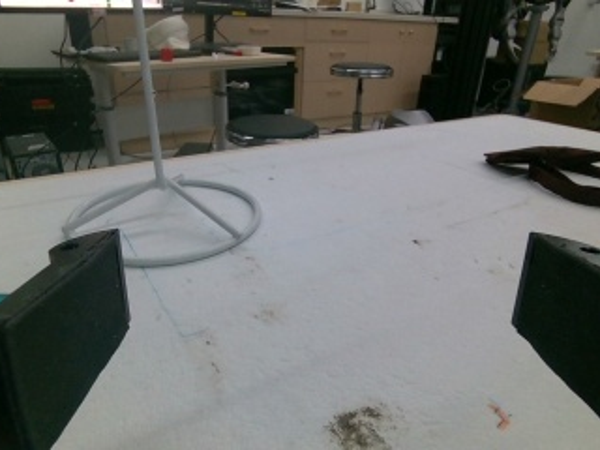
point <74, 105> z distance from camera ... 236.5 centimeters
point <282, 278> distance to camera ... 23.9 centimeters
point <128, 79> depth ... 221.9 centimeters
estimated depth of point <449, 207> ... 34.2 centimeters
